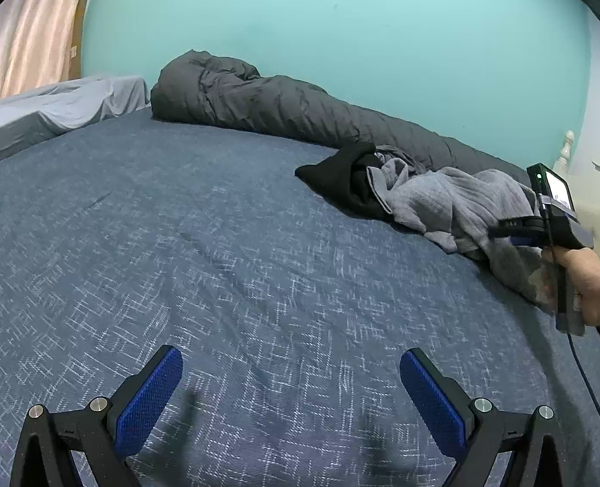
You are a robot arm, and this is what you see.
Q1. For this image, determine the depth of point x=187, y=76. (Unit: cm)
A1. 62.9 centimeters.

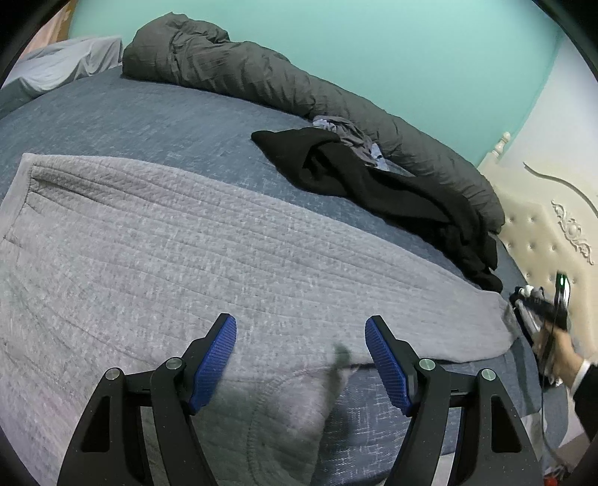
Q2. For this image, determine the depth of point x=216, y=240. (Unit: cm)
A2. 17.9 centimeters.

